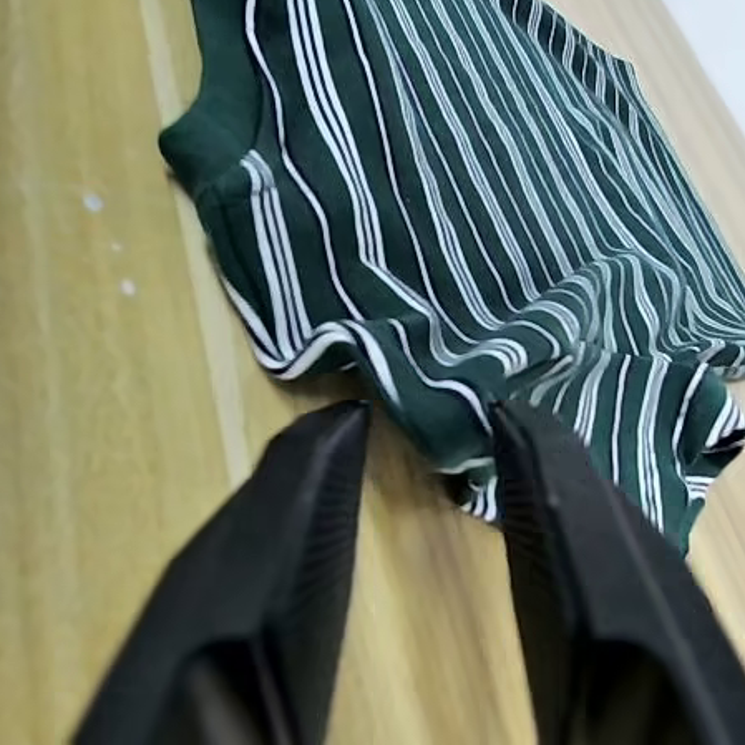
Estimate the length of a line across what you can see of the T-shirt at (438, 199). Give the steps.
Actual size ~ 24.6 cm
Opposite edges: (198, 30), (741, 411)
Size in pixels = sqrt((741 - 198)**2 + (411 - 30)**2) = 663 px
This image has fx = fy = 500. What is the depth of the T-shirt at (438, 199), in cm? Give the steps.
Depth = focal length * actual size / size in pixels = 500 * 24.6 / 663 = 18.6 cm
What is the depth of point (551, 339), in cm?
15.6
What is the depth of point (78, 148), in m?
0.12
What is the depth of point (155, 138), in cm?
13.3
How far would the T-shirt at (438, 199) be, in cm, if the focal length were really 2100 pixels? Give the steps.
Depth = focal length * actual size / size in pixels = 2100 * 24.6 / 663 = 77.9 cm
